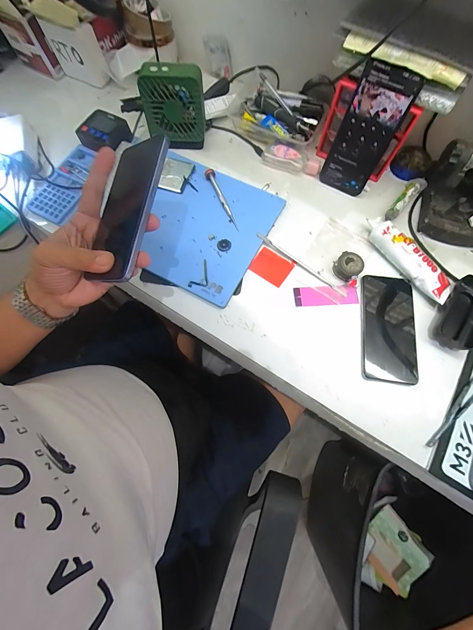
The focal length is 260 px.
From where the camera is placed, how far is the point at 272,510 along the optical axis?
0.403 meters

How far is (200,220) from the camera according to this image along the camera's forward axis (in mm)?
431

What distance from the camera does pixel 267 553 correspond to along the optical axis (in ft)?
1.252

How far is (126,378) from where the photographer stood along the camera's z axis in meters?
0.423

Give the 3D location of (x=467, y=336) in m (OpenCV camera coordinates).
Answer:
(0.323, 0.030, 0.367)

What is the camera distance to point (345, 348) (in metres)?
0.376

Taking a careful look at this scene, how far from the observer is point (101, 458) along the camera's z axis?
0.288 m

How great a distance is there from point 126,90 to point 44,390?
584 mm

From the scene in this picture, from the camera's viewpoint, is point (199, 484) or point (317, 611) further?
point (317, 611)

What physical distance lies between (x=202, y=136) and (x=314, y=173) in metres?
0.208

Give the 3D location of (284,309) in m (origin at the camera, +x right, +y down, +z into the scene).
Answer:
(0.071, -0.008, 0.392)

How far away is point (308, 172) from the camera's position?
46.3 cm

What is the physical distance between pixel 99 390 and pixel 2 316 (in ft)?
0.492

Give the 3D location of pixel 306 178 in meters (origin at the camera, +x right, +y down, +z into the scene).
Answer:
(0.124, -0.242, 0.465)

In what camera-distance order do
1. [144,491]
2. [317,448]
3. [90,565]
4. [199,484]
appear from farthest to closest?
[317,448] > [199,484] > [144,491] > [90,565]

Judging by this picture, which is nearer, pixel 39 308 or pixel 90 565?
pixel 90 565

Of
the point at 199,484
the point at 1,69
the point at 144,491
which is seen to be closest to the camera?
the point at 144,491

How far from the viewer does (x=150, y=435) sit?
1.146ft

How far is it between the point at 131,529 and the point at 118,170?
388mm

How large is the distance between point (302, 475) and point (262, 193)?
0.990 m

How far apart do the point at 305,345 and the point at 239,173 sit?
32.7 cm

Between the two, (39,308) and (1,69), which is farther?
(1,69)

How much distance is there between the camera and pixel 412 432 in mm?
335
